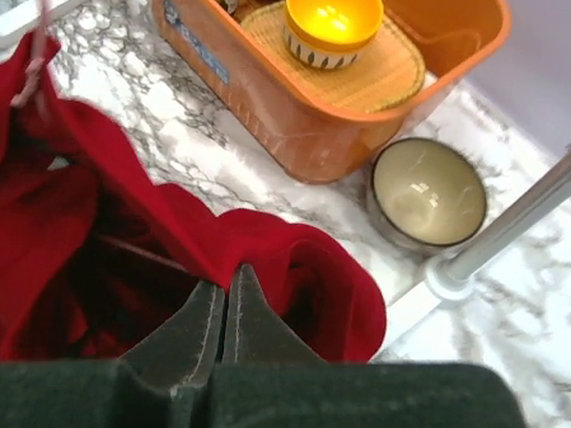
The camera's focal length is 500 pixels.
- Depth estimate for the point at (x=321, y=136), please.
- Its depth is about 477 millimetres.
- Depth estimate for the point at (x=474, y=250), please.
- Its depth is about 485 millimetres.
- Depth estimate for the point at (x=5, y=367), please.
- Its depth is about 33 millimetres.
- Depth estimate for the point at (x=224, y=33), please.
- Its depth is about 480 millimetres.
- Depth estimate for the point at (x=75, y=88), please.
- Its depth is about 587 millimetres.
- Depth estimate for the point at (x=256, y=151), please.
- Its depth is about 598 millimetres.
